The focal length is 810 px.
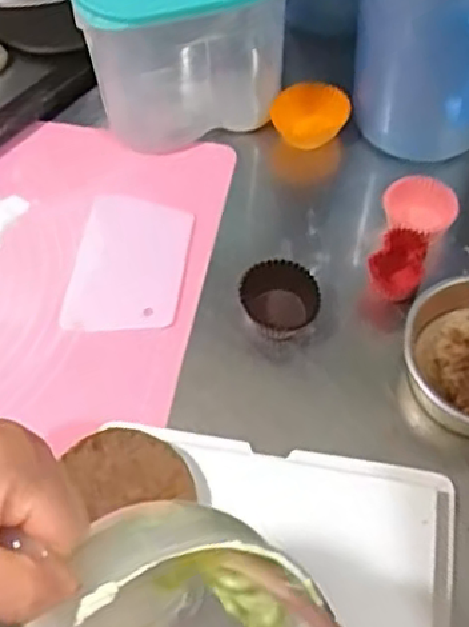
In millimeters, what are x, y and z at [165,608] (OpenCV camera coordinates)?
(-33, 141, 401)

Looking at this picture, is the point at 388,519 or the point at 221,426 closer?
the point at 388,519

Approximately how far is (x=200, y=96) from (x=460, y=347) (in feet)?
1.00

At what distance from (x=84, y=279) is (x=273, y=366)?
0.16 metres

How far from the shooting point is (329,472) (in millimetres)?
549

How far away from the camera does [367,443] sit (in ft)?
1.91

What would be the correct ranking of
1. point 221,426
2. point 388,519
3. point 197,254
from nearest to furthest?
point 388,519, point 221,426, point 197,254

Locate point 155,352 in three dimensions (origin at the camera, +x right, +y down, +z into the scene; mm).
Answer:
(-60, 29, 608)

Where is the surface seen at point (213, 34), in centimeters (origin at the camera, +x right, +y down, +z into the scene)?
(-1.5, -21.3, 60.1)

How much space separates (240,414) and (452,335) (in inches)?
6.43

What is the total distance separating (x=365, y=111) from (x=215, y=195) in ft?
0.51

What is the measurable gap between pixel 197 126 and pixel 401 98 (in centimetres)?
17.7

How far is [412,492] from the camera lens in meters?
0.53

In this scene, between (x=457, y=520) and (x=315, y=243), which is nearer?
(x=457, y=520)

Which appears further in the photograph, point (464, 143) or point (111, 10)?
point (464, 143)

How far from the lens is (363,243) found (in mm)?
641

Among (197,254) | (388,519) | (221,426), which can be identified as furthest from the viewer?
(197,254)

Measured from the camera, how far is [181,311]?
0.62m

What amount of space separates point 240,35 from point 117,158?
16.0cm

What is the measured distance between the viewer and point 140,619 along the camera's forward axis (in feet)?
1.31

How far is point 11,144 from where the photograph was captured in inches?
28.05

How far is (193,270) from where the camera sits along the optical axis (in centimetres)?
63.8

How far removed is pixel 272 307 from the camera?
0.60 m
